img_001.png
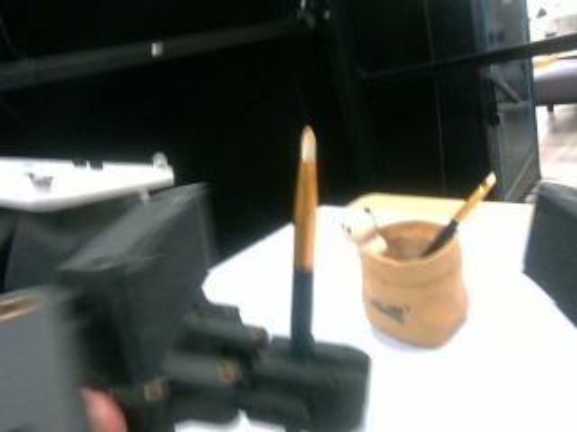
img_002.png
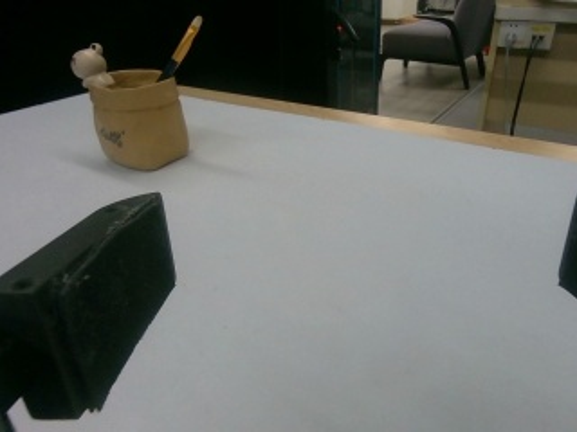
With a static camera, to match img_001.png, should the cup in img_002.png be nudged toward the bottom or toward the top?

toward the bottom

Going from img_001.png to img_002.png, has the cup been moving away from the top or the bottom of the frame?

the bottom

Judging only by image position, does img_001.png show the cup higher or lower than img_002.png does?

lower

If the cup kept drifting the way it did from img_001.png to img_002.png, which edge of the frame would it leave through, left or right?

left

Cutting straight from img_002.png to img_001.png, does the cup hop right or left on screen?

right

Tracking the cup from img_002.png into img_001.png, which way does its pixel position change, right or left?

right

